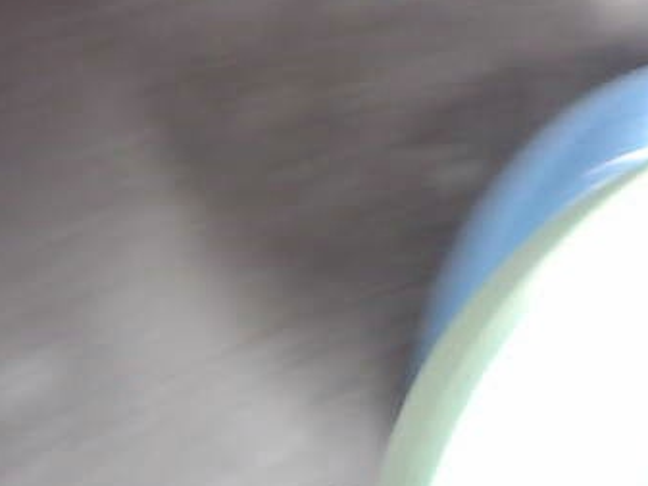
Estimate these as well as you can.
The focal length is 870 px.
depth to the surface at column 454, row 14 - 0.253 m
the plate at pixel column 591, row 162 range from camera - 0.249 m
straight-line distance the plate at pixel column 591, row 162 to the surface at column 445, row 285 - 0.058 m
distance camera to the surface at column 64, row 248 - 0.222 m
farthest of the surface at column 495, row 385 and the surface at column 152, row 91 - the surface at column 152, row 91
